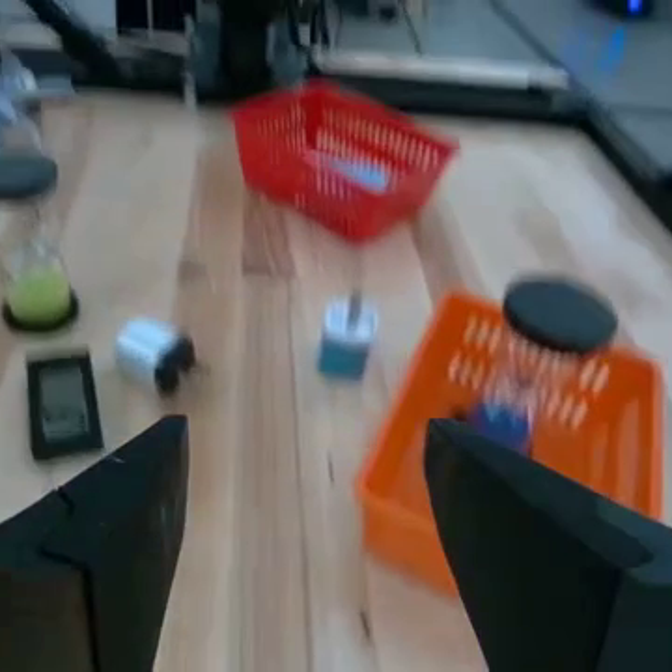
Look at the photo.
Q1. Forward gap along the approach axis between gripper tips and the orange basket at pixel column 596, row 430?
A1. 19.4cm

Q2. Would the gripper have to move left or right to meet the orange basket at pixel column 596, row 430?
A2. Right

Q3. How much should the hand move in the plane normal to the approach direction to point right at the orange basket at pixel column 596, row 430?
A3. 17.6cm right, 10.4cm down

